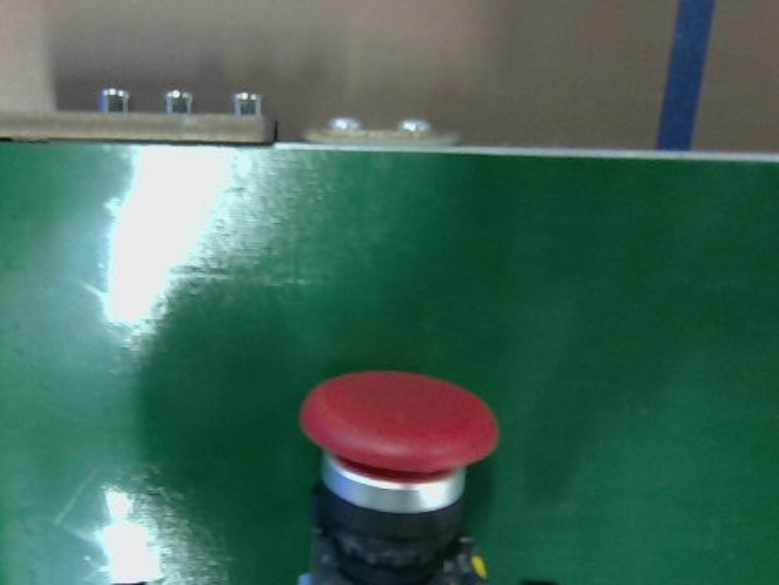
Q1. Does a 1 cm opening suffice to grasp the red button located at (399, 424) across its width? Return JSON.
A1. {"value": false}

